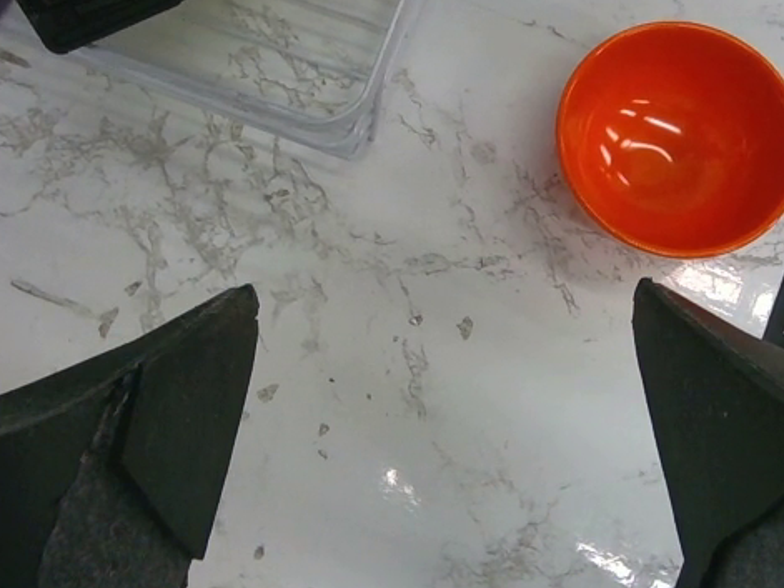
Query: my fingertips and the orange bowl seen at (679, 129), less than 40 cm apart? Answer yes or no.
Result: Yes.
